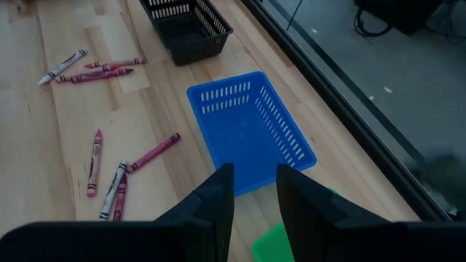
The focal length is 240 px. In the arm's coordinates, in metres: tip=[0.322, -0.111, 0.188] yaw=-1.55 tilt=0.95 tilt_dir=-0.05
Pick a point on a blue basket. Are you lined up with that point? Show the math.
Blue basket: pixel (251, 131)
Where the gripper would land, going straight down: (227, 242)
Gap right in the image ≈ 0.032 m
Gap up in the image ≈ 0.150 m
Image right, in the arm's axes = (cos(yaw), sin(yaw)) = (cos(-1.55), sin(-1.55)) = (0.021, -1.000)
Image up, in the arm's axes = (-sin(yaw), cos(yaw)) = (1.000, 0.021)
Move = gap right × image right + gap up × image up = 0.032 × (0.021, -1.000) + 0.150 × (1.000, 0.021) = (0.151, -0.029) m
Target = tip + move = (0.322, -0.111) + (0.151, -0.029) = (0.473, -0.140) m
Distance to move = √(0.151² + (-0.029)²) = 0.154 m
Lined up (within 0.02 m)? 0.154 ≥ 0.02, so no
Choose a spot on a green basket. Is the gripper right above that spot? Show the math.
Green basket: pixel (273, 244)
Where the gripper would land, going straight down: (227, 242)
Gap right in the image ≈ 0.041 m
Gap up in the image ≈ -0.008 m
Image right, in the arm's axes = (cos(yaw), sin(yaw)) = (cos(-1.55), sin(-1.55)) = (0.021, -1.000)
Image up, in the arm's axes = (-sin(yaw), cos(yaw)) = (1.000, 0.021)
Move = gap right × image right + gap up × image up = 0.041 × (0.021, -1.000) + (-0.008) × (1.000, 0.021) = (-0.007, -0.041) m
Target = tip + move = (0.322, -0.111) + (-0.007, -0.041) = (0.315, -0.152) m
Distance to move = √((-0.007)² + (-0.041)²) = 0.042 m
Lined up (within 0.02 m)? 0.042 ≥ 0.02, so no
